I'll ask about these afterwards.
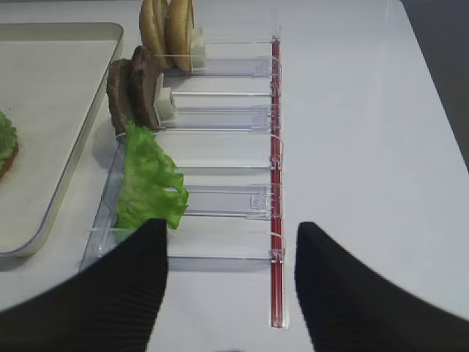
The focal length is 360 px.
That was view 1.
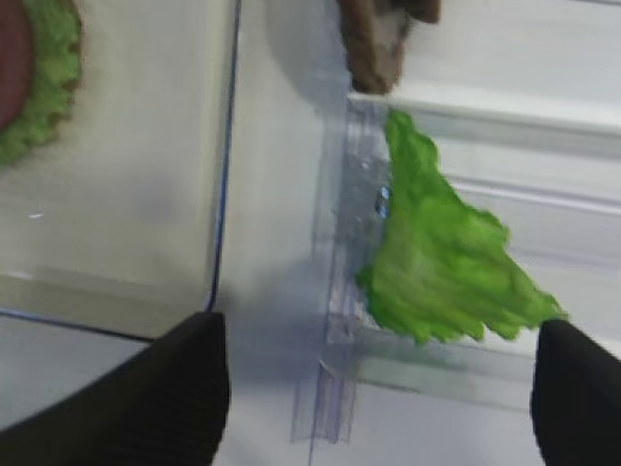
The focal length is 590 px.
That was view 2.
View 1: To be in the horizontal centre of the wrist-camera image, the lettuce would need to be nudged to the right.
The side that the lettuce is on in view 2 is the right.
